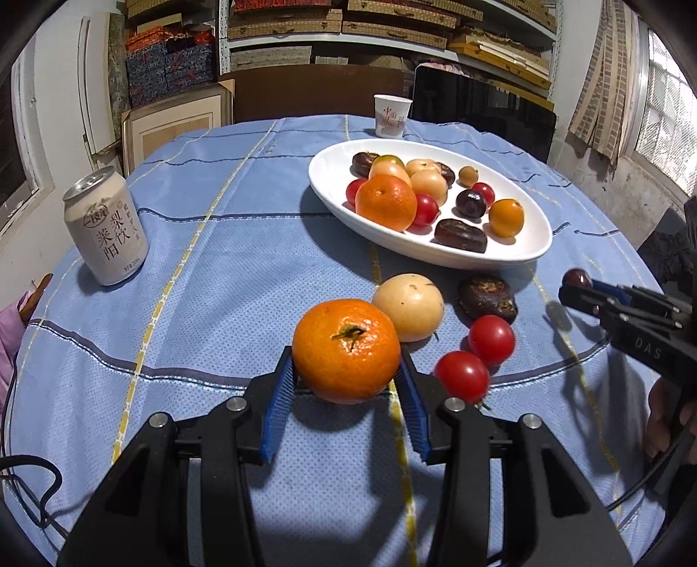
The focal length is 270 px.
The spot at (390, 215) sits 18.3 centimeters from the camera.
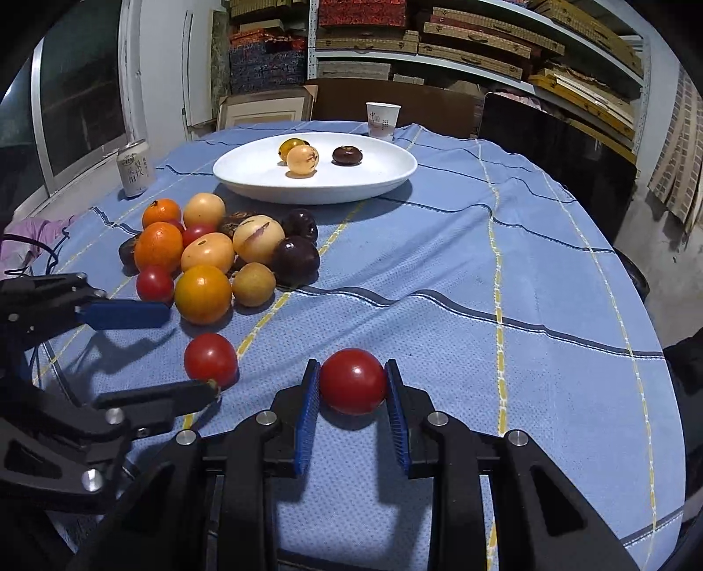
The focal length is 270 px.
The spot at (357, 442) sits 11.4 centimeters from the camera.
